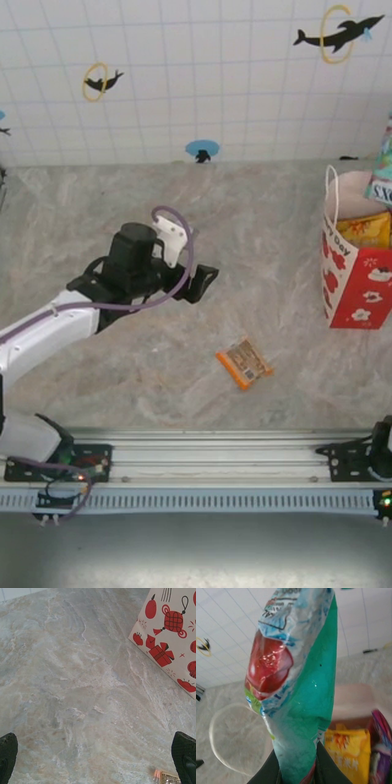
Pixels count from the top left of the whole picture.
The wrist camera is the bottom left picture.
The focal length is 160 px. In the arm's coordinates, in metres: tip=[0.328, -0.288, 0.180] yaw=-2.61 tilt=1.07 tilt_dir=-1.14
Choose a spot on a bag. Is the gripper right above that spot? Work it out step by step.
Bag: pixel (184, 639)
Spot straight below the gripper: (74, 771)
Offset right in the image ≈ 0.170 m
Offset up in the image ≈ 0.194 m
Image right, in the arm's axes = (cos(yaw), sin(yaw)) = (cos(-2.61), sin(-2.61)) = (-0.862, -0.507)
Image up, in the arm's axes = (-sin(yaw), cos(yaw)) = (0.507, -0.862)
Move = offset right · image right + offset up · image up = 0.170 · (-0.862, -0.507) + 0.194 · (0.507, -0.862) = (-0.048, -0.253) m
Goal = tip + move = (0.328, -0.288) + (-0.048, -0.253) = (0.280, -0.541) m
Distance to move = √((-0.048)² + (-0.253)²) = 0.258 m
Lined up (within 0.02 m)? 0.258 ≥ 0.02, so no
